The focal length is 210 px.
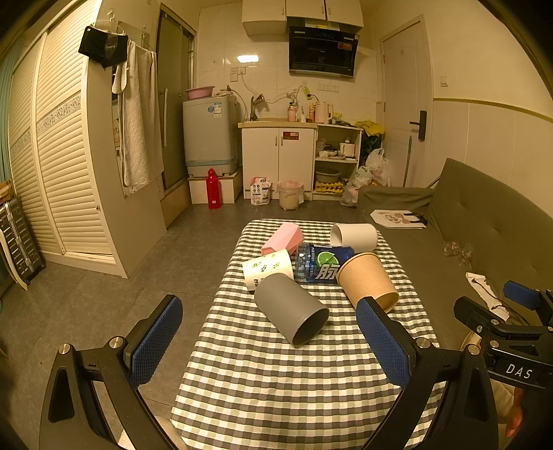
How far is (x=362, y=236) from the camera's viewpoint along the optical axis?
1.460 feet

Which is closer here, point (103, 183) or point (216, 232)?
point (103, 183)

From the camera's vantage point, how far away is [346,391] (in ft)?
0.681

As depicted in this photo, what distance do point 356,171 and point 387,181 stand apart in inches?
13.94

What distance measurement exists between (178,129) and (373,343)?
2.161 m

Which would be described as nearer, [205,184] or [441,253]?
[441,253]

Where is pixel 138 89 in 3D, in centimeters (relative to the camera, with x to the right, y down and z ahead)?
(-79.3, -89.4, 87.4)

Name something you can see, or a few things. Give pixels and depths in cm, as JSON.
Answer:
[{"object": "checkered tablecloth", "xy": [276, 380], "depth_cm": 23.0}]

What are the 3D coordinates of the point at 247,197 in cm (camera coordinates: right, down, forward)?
(-21.9, -41.7, 218.9)

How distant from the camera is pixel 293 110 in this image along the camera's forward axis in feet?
6.070

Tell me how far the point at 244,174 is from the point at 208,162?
38.1cm

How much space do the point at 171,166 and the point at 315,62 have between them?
1.843 m

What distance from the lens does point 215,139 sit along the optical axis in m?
1.800

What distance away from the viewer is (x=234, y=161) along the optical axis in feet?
6.699

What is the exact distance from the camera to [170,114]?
1513 millimetres

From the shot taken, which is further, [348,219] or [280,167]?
[280,167]

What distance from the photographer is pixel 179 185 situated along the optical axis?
6.182 feet

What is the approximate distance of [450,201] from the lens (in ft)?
2.918
